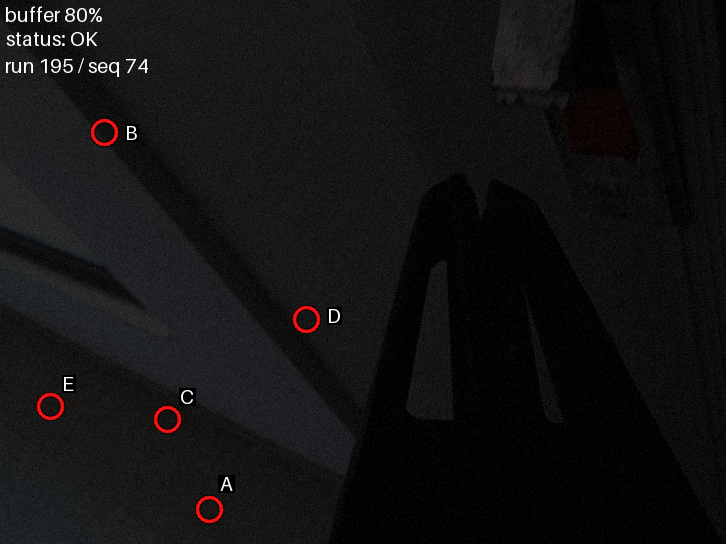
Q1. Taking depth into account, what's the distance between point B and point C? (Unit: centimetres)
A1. Approx. 141 cm

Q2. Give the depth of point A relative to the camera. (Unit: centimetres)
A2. Approx. 189 cm

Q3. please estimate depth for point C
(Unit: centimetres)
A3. Approx. 213 cm

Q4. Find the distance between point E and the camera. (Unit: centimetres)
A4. Approx. 236 cm

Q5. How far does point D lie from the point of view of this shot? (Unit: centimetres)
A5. Approx. 109 cm

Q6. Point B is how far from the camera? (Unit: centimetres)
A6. Approx. 87 cm

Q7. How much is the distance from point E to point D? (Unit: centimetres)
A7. Approx. 159 cm

